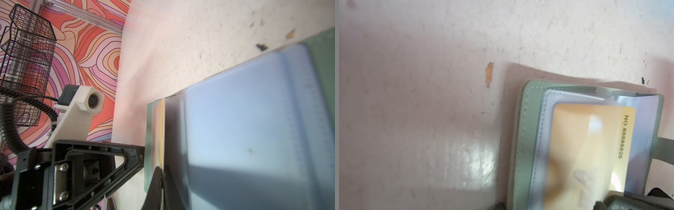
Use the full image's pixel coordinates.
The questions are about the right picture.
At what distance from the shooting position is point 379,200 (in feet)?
0.253

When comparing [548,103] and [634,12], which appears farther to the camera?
[634,12]

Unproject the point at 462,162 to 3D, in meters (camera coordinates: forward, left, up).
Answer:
(0.088, 0.017, -0.022)

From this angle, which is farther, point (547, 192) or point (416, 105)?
point (547, 192)

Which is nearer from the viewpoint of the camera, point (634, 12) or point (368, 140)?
point (368, 140)

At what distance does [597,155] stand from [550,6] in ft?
0.251

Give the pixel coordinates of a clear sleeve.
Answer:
(548,125)

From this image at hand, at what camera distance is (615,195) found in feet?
0.364

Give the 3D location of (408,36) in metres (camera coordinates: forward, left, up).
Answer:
(0.071, 0.030, 0.020)

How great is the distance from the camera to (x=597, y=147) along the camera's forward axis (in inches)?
3.91

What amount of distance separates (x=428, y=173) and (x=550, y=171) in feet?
0.171

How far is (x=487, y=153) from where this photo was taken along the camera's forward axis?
9.2 cm

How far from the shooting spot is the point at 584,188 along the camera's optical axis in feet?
0.336

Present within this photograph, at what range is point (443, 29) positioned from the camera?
0.074 metres

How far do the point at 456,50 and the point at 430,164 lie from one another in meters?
0.041

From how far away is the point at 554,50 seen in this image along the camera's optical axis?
0.096 metres

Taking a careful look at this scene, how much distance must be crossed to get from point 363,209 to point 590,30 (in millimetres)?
120

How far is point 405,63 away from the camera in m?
0.072
